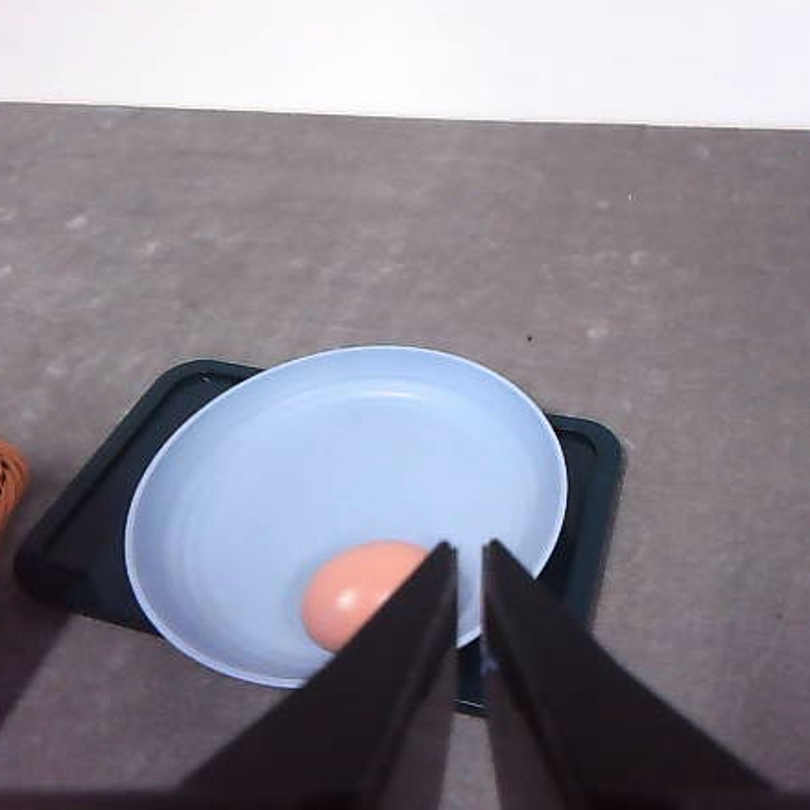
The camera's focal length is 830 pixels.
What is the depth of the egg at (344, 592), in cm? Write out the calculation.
Physical span: about 4.8 cm
Edge pixels: (307, 631), (394, 540)
Apparent span = sqrt((394 - 307)^2 + (631 - 540)^2) = 126 px
Distance from the camera = focal length * physical span / apparent span = 830 * 4.8 / 126 = 31.6 cm
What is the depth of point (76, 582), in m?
0.387
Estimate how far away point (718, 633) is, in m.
0.354
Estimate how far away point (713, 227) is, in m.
0.591
